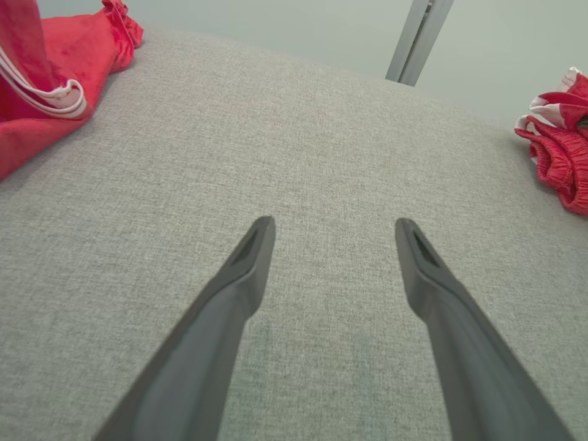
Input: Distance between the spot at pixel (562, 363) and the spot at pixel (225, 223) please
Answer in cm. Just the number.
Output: 21.0
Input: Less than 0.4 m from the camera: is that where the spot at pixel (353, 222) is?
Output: yep
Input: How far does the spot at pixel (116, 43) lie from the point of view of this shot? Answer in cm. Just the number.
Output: 27.3
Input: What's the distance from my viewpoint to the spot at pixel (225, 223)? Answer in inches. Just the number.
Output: 7.0
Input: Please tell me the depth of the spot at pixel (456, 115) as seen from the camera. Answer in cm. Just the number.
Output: 33.5
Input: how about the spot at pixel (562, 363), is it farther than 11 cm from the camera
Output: yep
